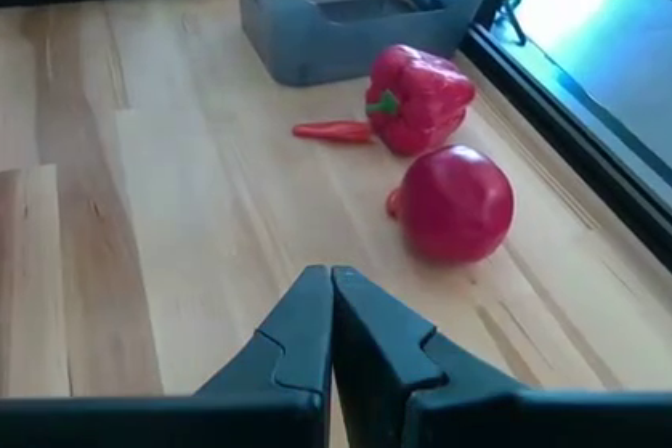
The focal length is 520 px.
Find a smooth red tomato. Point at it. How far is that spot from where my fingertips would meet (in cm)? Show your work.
Where the fingertips would meet: pixel (338, 289), depth ≈ 10.9 cm
Smooth red tomato: pixel (451, 204), depth ≈ 29.0 cm
Ahead = object depth − fingertip depth = 29.0 − 10.9 = 18.1 cm
Right of the fingertips ≈ 8.1 cm
Down from the fingertips ≈ -1.6 cm
Distance = √(ahead² + right² + down²) = √(18.1² + 8.1² + (-1.6)²) = 19.9 cm
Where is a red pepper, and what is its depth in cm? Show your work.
Pixel: (419, 95)
Edges: (376, 61), (449, 134)
Apparent size = √((449 − 376)² + (134 − 61)²) = 103 px
Physical size ≈ 7.4 cm
Depth = focal length × physical size ÷ apparent size = 520 × 7.4 ÷ 103 = 37.4 cm
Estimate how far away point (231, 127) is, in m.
0.393
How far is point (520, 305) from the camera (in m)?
0.306
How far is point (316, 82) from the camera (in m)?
0.433
